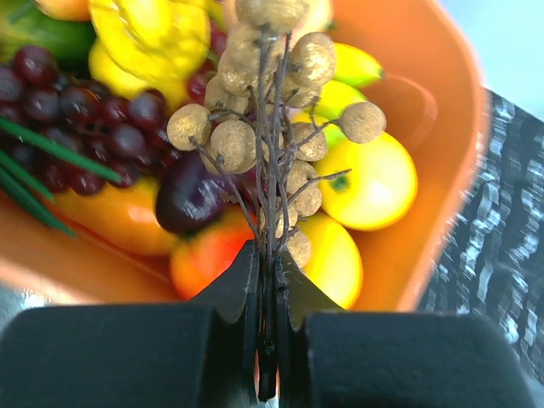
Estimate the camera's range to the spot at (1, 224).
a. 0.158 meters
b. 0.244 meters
a. 0.158 meters
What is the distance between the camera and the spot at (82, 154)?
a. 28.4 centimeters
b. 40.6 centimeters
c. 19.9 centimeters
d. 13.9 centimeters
c. 19.9 centimeters
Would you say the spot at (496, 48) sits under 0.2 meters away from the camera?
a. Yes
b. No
b. No
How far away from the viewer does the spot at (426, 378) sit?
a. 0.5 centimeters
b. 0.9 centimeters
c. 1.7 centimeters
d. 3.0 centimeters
d. 3.0 centimeters
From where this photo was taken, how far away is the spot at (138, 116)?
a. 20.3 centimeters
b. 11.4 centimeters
a. 20.3 centimeters
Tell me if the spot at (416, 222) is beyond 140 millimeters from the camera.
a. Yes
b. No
a. Yes
